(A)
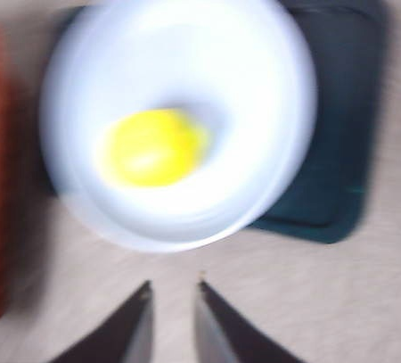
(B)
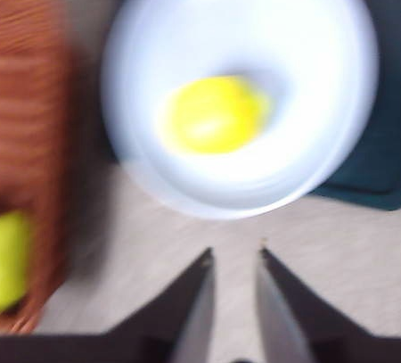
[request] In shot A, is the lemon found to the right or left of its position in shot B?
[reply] Left
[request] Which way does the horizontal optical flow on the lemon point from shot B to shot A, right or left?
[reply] Left
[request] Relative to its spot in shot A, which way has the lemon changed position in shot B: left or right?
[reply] Right
